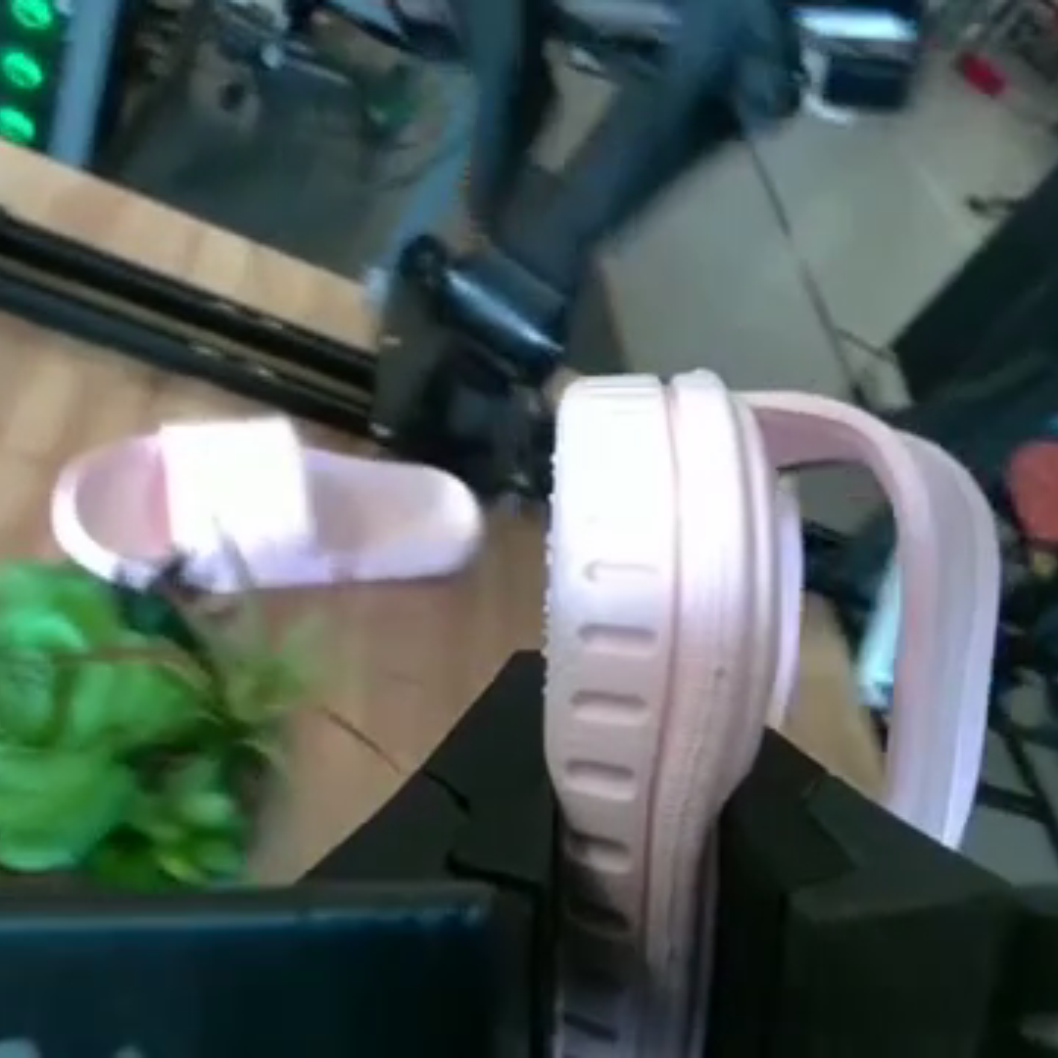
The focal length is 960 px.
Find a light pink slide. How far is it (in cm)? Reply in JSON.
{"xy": [195, 489], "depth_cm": 51.7}
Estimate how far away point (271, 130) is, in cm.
243.5
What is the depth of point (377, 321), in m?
0.775
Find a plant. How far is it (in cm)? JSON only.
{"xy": [63, 721], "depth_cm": 28.3}
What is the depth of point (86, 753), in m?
0.282
